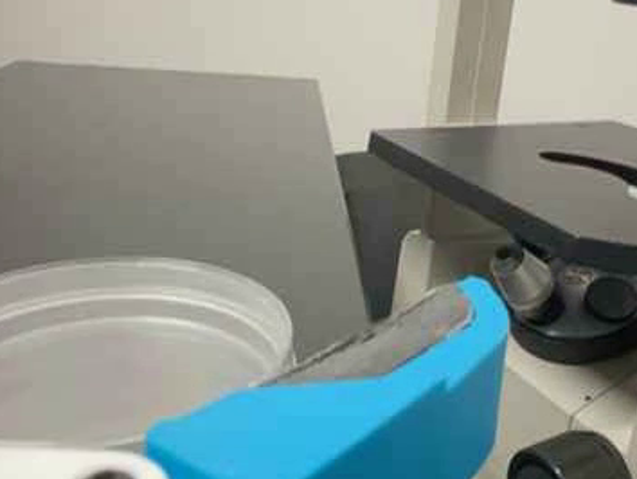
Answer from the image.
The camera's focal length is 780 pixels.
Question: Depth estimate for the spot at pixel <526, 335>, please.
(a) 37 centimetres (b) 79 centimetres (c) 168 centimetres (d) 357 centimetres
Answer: (a)

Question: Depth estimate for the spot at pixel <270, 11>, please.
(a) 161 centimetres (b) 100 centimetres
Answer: (b)

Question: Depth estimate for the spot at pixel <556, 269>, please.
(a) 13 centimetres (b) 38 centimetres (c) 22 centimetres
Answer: (b)

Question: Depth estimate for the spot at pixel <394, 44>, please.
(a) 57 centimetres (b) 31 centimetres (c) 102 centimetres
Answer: (c)

